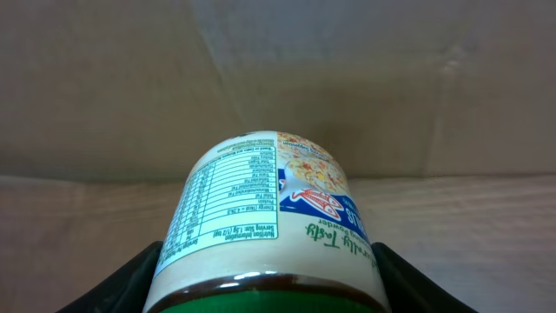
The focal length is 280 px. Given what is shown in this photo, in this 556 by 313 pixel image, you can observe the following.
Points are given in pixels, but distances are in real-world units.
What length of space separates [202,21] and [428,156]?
7.81 inches

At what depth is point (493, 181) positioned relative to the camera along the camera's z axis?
229mm

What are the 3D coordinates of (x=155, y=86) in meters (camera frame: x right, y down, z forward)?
(-0.092, -0.053, 0.217)

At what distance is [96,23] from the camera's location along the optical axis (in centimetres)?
17.9

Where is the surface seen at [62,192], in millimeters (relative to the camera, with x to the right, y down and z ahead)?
(-276, 49, 361)

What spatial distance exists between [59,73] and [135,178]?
147 mm

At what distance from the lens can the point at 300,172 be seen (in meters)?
0.09

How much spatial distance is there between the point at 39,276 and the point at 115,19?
27.6cm

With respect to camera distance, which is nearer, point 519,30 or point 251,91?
point 519,30

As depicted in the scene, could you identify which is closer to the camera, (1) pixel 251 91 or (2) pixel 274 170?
(2) pixel 274 170

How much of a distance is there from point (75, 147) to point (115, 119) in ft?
0.33

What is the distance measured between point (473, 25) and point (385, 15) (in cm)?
4.5

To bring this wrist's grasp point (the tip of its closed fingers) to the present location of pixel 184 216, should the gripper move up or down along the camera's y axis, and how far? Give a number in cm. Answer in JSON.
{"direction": "up", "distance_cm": 1.7}

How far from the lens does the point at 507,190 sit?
22.1cm

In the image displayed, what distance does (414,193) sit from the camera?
239 millimetres

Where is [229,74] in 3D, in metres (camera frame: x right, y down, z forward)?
(-0.032, -0.056, 0.195)

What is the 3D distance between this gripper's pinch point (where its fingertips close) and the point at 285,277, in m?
0.03

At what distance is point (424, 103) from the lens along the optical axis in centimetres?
19.0

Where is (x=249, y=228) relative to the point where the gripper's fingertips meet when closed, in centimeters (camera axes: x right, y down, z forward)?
(-0.6, -1.7, -2.5)

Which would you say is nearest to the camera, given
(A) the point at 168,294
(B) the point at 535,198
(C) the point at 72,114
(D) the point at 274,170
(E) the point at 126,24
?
(A) the point at 168,294

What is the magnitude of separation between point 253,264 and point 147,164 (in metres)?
0.29

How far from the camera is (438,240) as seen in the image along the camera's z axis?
212 millimetres

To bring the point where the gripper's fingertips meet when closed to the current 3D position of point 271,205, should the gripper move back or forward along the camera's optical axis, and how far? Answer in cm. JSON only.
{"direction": "back", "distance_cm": 2.0}

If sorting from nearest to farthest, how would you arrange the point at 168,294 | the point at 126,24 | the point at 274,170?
the point at 168,294 → the point at 274,170 → the point at 126,24

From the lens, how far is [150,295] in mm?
62

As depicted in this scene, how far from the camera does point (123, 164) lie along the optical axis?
32.6 cm

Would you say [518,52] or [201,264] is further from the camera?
[518,52]
